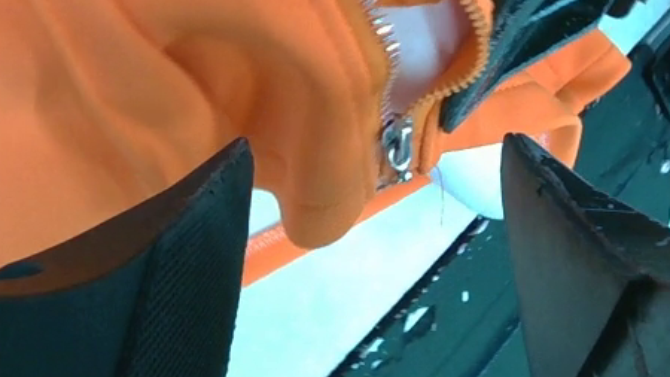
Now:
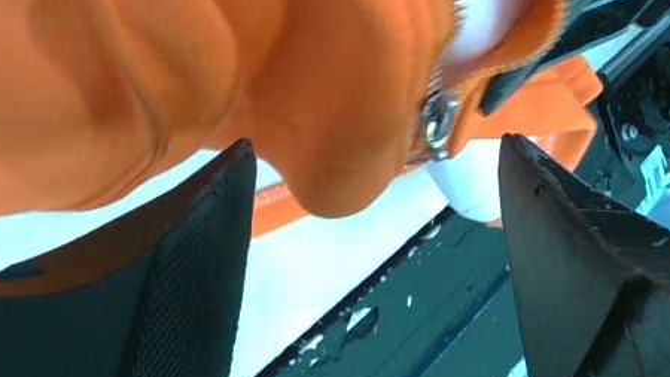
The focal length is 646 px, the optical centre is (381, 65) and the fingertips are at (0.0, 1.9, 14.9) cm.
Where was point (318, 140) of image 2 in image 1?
[303, 179]
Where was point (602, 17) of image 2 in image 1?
[568, 15]
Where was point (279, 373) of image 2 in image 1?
out of view
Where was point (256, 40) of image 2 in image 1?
[235, 97]
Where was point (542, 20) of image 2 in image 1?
[472, 49]
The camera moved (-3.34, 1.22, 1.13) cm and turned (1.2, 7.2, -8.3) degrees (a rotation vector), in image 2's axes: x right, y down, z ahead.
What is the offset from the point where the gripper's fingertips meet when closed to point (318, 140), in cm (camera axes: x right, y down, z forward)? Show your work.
In image 1: (303, 179)
Lens distortion: small
With the camera's turn undone = (303, 179) rotated by (-1.2, -7.2, 8.3) degrees = (201, 177)
Parallax in x = 201 - 318 = -117 px
Pixels from centre = 201 - 381 = -180 px
Depth = (focal length · move right - pixels from centre · move ahead) / parallax = (646 · (-3.34) - (-180) · 1.13) / (-117) = (-2157.64 - (-203.4)) / (-117) = -1954.24 / (-117) = 16.7 cm
Right of the camera = (x - centre x) · depth / focal length = (318 - 381) · 16.7 / 646 = -1.6 cm
Down from the camera = (y - centre y) · depth / focal length = (140 - 65) · 16.7 / 646 = 1.9 cm
From the fingertips = (right, down, depth) - fingertips = (-1.6, 1.9, 16.7) - (0.0, 1.9, 14.9) = (-1.6, 0.0, 1.8) cm
Would the fingertips close on that exact spot? maybe
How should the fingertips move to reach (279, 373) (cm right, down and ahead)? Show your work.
In image 1: out of view, so can't triangulate
Depth ≈ 29.7 cm
Right of the camera ≈ -4.8 cm
Down from the camera ≈ 14.3 cm
From the fingertips = (right, down, depth) - fingertips = (-4.8, 14.3, 29.7) - (0.0, 1.9, 14.9) = (-4.8, 12.4, 14.8) cm
Would the fingertips close on that exact spot? no
